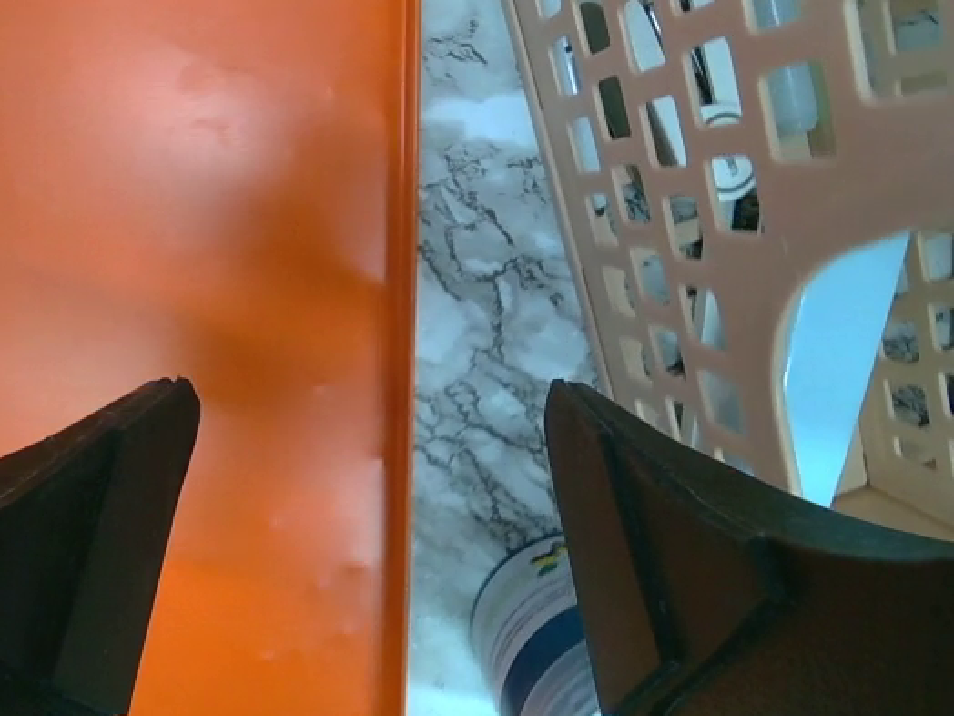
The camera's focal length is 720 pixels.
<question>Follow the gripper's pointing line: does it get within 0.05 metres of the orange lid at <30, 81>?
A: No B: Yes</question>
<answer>A</answer>
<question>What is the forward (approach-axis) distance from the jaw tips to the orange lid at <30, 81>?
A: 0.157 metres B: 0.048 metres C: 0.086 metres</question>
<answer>C</answer>
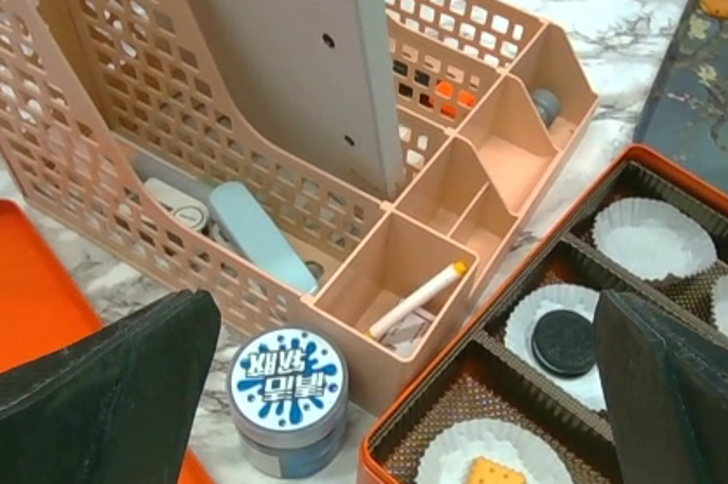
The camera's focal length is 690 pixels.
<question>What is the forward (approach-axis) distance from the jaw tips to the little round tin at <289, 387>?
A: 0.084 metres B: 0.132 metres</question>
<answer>A</answer>
